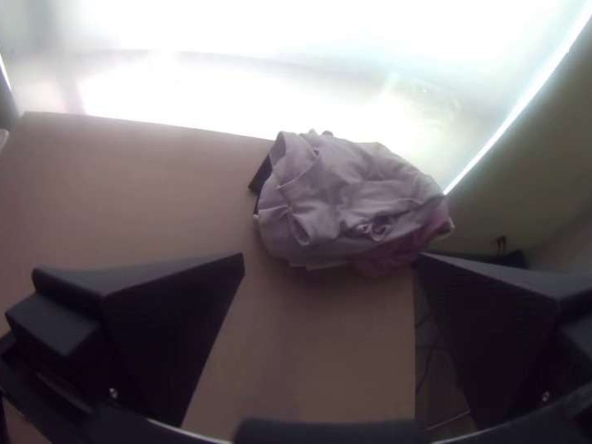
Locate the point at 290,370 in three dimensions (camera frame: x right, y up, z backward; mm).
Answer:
(-15, -240, -412)

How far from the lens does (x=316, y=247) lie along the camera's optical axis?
0.43 metres

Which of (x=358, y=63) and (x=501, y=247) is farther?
(x=501, y=247)

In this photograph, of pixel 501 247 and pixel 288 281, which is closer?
pixel 288 281

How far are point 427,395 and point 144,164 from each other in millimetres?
1532

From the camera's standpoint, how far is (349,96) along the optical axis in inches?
24.56

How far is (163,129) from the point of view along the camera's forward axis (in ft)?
1.92

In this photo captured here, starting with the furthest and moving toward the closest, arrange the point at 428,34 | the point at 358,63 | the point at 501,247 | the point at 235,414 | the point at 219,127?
1. the point at 501,247
2. the point at 219,127
3. the point at 358,63
4. the point at 428,34
5. the point at 235,414

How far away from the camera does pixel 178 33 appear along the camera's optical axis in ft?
1.66

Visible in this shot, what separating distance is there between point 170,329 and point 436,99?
0.72 meters

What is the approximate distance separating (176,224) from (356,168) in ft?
1.12

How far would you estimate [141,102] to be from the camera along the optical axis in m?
0.70

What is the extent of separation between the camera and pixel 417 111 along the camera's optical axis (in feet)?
2.06

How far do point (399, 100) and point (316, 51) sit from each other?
9.39 inches

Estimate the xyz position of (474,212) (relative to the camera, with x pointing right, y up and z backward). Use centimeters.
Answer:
(73.4, 2.2, -100.1)

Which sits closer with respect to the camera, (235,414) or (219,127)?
(235,414)

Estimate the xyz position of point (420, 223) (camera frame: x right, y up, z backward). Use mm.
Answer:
(208, -5, -444)

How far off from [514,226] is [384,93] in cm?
102.4

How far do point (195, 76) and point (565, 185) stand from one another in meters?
1.36

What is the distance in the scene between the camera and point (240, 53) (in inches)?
21.69

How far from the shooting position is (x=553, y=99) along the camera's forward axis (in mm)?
456

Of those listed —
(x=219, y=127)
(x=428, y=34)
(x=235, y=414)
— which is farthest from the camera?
(x=219, y=127)

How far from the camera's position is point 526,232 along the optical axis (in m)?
1.11
